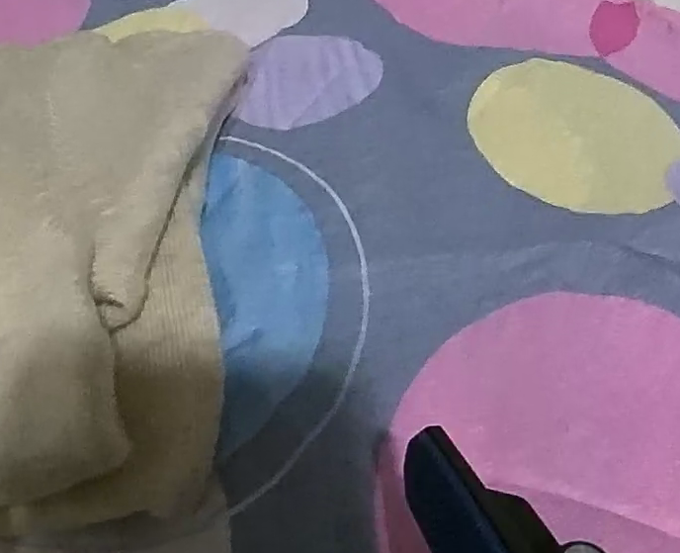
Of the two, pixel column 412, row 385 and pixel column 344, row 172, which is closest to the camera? Pixel column 412, row 385.
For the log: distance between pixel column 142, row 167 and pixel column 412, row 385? 3.6 inches.
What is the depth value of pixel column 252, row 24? 11.7 inches.
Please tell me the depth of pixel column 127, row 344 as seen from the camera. 5.0 inches.
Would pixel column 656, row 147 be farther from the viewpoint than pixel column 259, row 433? Yes.
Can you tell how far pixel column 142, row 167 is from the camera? 6.2 inches.
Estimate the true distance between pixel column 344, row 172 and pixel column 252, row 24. 5.3 inches.
